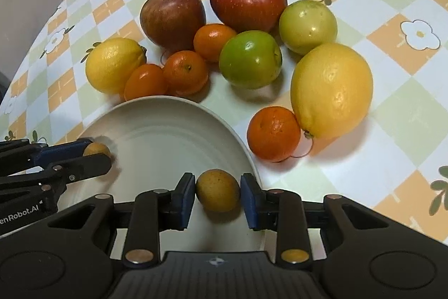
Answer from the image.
Which horizontal direction in the frame leads the plate near [158, 139] to the lemon near [331, 79]?
Answer: Right.
In the frame, which way do you look from the green fruit near [250, 59] to find the plate near [158, 139]: down or up?
Answer: Down.
Locate the green fruit near [250, 59] first; is the lemon near [331, 79] on its left or right side in the image?
Answer: Right.
